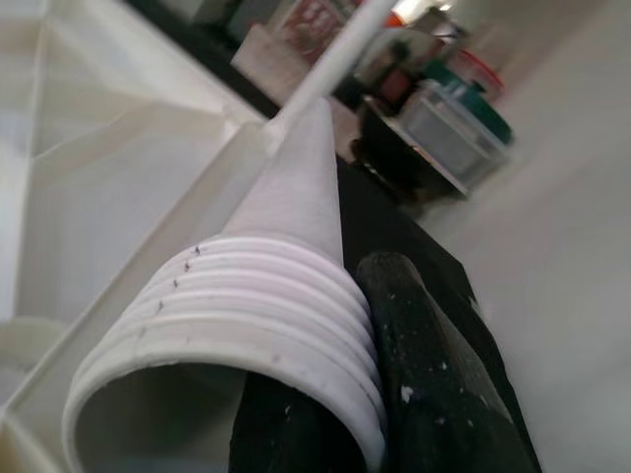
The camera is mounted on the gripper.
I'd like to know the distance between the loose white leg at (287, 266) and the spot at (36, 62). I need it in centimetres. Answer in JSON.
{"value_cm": 29.7}
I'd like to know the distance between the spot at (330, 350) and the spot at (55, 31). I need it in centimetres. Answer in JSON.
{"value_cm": 37.3}
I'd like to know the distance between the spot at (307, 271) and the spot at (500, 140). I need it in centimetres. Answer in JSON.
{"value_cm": 105.0}
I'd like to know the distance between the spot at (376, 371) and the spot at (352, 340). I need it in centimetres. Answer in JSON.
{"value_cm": 0.6}
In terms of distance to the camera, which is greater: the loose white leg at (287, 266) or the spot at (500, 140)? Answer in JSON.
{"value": "spot at (500, 140)"}
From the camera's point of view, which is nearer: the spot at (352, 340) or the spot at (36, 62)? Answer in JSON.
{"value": "spot at (352, 340)"}
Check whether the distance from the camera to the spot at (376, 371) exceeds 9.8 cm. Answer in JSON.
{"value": false}
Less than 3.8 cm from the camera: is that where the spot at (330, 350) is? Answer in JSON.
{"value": false}
